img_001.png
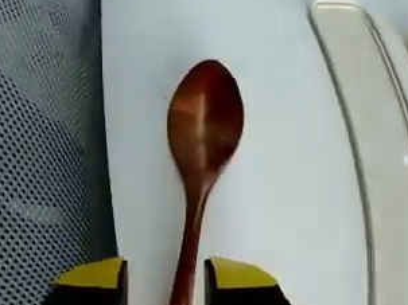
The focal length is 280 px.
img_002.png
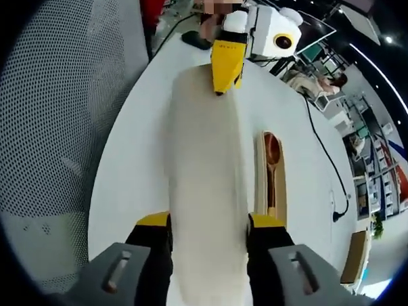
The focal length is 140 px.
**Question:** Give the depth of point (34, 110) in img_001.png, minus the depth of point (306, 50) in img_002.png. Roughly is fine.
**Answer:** -0.91 metres

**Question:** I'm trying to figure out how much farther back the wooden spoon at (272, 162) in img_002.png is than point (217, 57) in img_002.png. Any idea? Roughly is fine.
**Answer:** 0.13 metres

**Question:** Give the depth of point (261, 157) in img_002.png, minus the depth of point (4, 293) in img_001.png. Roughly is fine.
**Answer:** 0.13 metres

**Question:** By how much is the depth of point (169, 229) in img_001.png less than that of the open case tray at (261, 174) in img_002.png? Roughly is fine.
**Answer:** 0.07 metres

